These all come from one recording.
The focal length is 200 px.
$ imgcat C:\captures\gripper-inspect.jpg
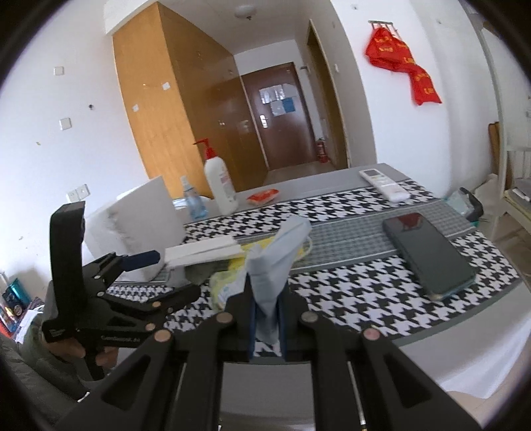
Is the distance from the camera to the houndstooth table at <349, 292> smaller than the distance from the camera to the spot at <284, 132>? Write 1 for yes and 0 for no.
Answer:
1
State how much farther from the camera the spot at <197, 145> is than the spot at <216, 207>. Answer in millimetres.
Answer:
That's about 813 mm.
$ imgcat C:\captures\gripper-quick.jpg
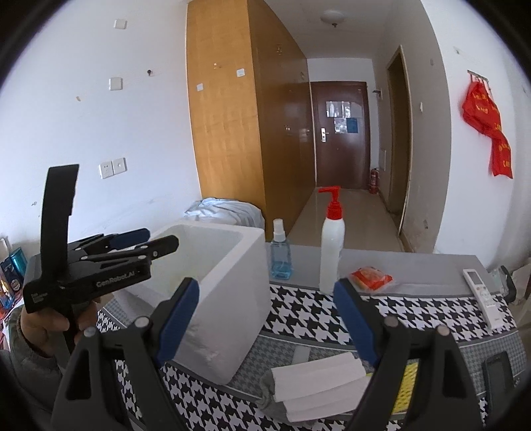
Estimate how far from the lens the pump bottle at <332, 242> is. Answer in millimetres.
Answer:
Its depth is about 305 mm.
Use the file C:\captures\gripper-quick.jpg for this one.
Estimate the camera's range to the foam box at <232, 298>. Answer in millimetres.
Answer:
Its depth is about 200 mm.
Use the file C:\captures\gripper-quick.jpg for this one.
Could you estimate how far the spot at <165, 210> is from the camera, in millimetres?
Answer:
About 1264 mm.
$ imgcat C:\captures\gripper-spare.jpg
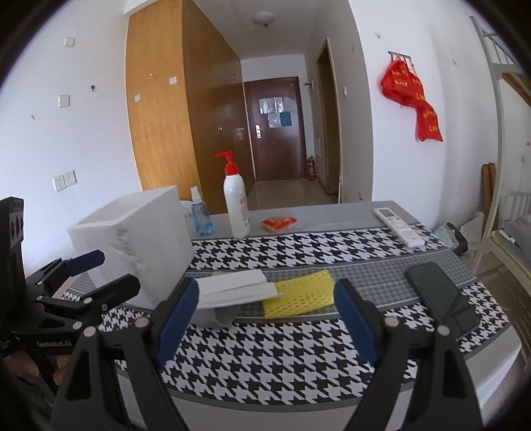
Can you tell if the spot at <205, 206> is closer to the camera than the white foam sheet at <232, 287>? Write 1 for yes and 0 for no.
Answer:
0
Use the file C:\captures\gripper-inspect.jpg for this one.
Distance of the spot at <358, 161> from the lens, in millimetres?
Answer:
That's 1586 mm.
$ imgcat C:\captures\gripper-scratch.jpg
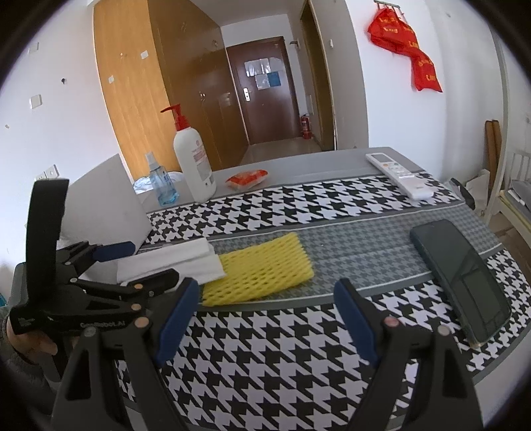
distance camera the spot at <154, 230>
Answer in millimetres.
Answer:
It's roughly 329 mm from the lens.
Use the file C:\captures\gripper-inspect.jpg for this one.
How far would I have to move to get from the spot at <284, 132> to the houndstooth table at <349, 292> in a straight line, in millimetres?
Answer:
About 3685 mm.
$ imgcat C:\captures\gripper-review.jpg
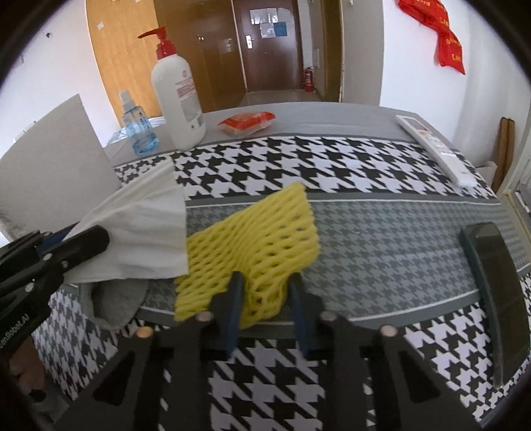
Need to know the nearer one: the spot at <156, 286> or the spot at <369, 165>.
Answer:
The nearer one is the spot at <156, 286>.
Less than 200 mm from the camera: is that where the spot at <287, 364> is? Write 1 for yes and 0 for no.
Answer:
1
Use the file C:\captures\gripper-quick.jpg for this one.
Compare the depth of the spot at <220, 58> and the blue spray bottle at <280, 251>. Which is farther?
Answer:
The spot at <220, 58> is further away.
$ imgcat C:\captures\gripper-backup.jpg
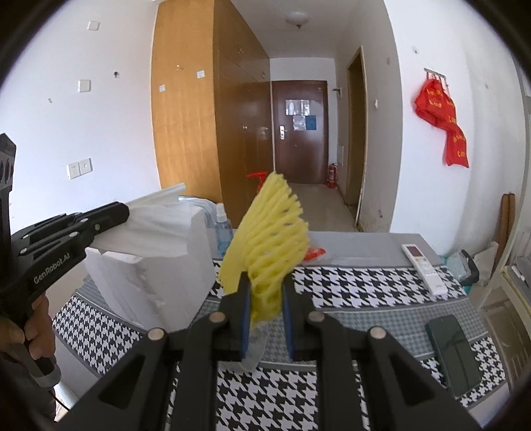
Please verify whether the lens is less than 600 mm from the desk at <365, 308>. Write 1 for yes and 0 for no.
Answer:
1
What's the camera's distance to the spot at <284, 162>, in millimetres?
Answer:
Roughly 3596 mm.
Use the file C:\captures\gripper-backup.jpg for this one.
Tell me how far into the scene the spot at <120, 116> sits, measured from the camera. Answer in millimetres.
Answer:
Looks like 952 mm.
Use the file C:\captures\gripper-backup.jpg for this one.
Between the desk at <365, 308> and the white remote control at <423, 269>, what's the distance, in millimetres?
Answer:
roughly 180 mm
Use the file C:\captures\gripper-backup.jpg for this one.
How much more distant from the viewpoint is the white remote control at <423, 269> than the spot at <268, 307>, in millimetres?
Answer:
The gap is 229 mm.
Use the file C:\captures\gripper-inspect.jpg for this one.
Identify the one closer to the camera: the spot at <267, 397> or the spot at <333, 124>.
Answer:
The spot at <267, 397> is closer to the camera.
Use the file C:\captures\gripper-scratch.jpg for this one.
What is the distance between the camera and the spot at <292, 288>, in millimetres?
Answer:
Its depth is about 184 mm.
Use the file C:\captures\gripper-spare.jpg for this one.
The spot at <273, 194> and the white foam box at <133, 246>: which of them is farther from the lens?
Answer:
That would be the spot at <273, 194>.
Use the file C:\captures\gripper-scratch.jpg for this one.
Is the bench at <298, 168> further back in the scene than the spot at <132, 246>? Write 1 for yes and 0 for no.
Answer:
1
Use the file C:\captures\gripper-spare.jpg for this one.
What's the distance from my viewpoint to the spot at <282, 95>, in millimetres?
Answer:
3085 mm, roughly.
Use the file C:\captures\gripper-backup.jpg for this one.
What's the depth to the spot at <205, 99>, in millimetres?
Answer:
Close to 1155 mm.
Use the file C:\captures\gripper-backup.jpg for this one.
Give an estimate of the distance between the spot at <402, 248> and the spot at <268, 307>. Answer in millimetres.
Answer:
I get 485 mm.
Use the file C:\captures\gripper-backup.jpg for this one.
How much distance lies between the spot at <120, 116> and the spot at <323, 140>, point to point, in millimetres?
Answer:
roughly 3171 mm
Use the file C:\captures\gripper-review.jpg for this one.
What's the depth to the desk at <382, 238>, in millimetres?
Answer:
Roughly 136 mm from the viewpoint.
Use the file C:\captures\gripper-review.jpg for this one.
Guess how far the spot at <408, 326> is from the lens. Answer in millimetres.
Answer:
Roughly 93 mm.
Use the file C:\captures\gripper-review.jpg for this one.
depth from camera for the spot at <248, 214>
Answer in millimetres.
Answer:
Close to 129 mm.
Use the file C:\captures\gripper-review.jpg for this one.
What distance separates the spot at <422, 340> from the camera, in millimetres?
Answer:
The depth is 84 mm.
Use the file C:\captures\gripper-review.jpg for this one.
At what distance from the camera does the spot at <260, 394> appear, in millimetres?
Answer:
Depth: 82 mm.
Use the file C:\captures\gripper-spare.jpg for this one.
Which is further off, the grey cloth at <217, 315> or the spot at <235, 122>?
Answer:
The spot at <235, 122> is the more distant one.
